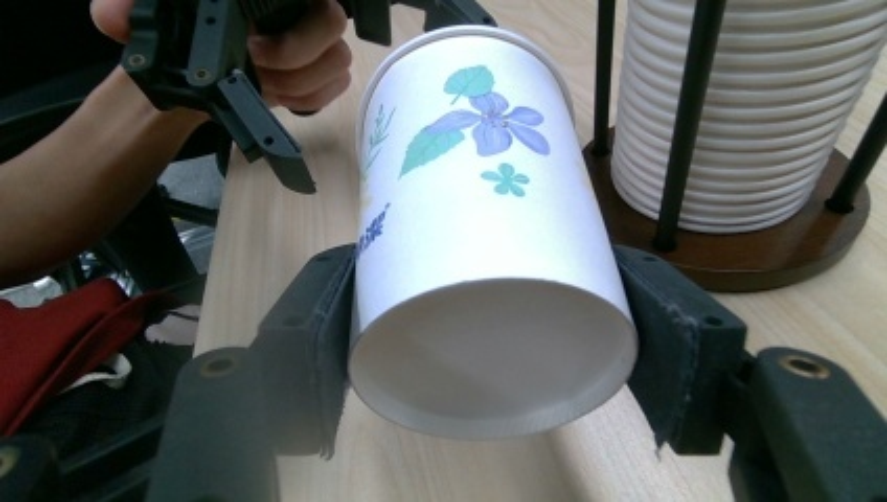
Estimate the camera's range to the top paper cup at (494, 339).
68 mm
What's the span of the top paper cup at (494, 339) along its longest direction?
85 mm
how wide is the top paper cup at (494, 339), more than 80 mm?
no
